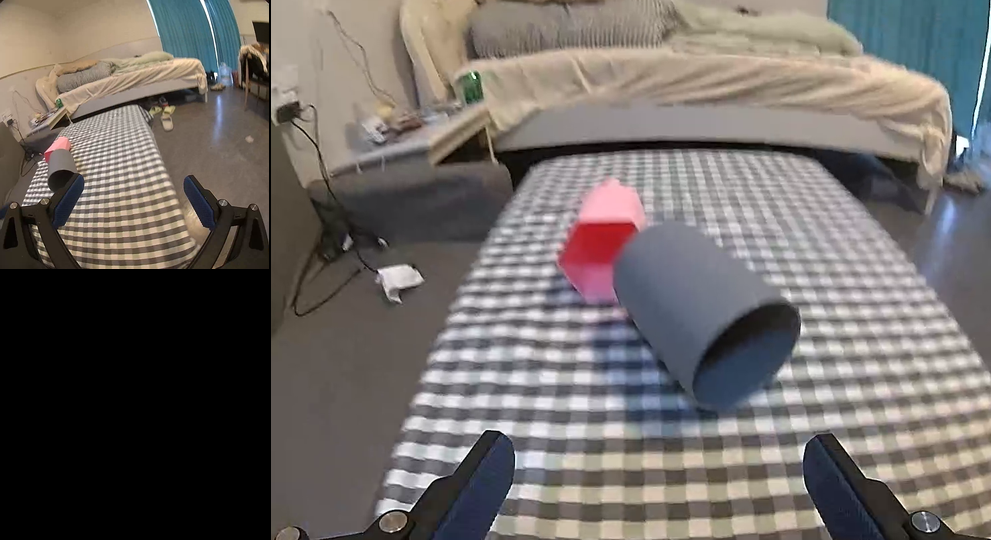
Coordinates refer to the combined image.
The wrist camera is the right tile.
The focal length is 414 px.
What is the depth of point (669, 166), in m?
0.499
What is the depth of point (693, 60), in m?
1.235
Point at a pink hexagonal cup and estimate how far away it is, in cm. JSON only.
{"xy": [603, 245], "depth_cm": 27.4}
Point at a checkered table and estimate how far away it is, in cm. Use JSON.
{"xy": [674, 537], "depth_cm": 17.1}
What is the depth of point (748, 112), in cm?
132.1
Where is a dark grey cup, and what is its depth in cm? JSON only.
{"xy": [701, 308], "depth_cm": 19.3}
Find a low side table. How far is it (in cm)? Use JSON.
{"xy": [420, 135], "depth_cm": 94.0}
